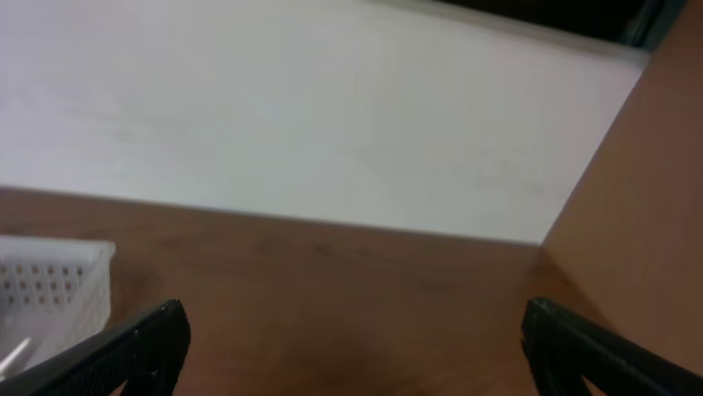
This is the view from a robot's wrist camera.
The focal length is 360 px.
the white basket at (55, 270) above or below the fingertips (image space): above
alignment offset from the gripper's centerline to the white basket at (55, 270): left: 30.0 cm / down: 14.6 cm
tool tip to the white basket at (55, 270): 40.0 cm
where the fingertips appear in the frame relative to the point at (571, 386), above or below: above
